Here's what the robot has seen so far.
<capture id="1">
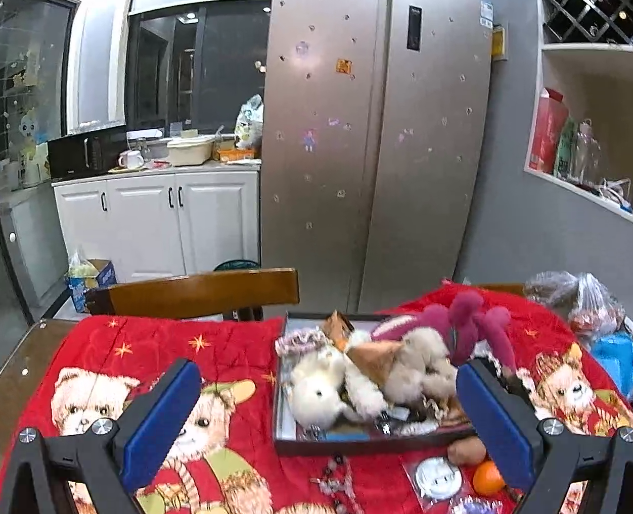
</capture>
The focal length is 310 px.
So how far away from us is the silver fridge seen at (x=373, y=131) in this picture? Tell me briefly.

About 108.5cm.

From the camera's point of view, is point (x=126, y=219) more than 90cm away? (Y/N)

Y

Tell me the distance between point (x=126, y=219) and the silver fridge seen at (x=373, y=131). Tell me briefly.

Close to 138.0cm.

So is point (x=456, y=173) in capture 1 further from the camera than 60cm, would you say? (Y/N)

Y

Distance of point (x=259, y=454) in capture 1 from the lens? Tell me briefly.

Approximately 27.7cm.

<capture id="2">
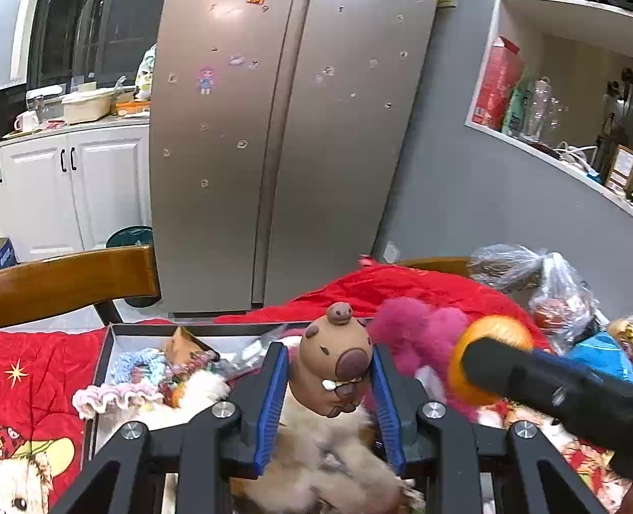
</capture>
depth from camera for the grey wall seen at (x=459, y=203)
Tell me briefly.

Estimated at 94.0cm.

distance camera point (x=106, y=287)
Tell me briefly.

Depth: 37.5cm.

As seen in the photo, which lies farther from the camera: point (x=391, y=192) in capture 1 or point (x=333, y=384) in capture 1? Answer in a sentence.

The farther one is point (x=391, y=192) in capture 1.

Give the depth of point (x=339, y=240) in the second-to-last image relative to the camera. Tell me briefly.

Approximately 127.2cm.

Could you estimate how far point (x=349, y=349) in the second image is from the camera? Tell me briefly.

10.6cm.

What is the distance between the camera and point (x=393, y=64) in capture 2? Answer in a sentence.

The depth is 90.3cm.

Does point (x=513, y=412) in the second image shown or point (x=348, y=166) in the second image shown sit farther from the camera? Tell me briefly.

point (x=348, y=166) in the second image shown

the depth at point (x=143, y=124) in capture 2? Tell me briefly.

110.4cm or so.

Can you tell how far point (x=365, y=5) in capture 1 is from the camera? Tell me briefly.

Around 84.9cm.

